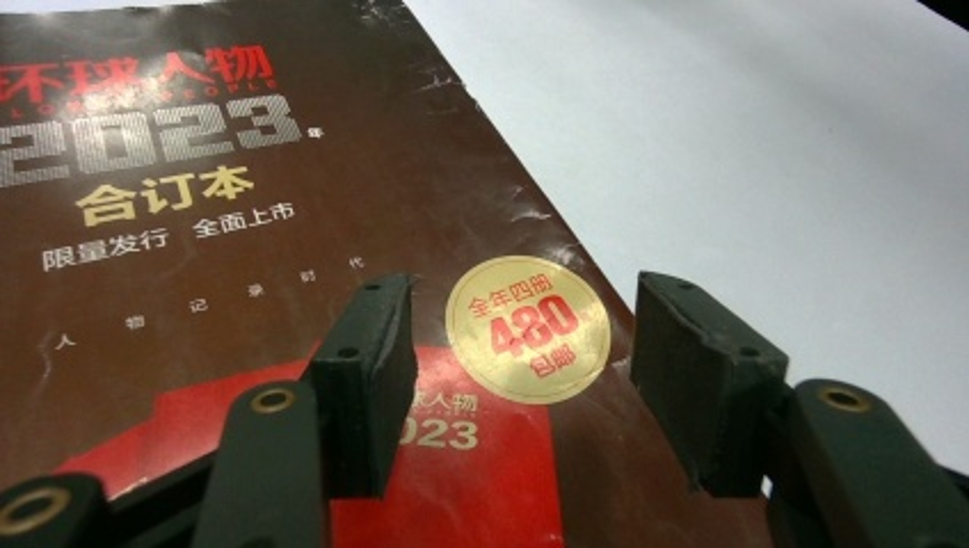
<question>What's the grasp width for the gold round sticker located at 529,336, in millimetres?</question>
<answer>Around 44 mm across.</answer>
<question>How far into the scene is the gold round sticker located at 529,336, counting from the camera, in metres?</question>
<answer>0.13 m or so.</answer>
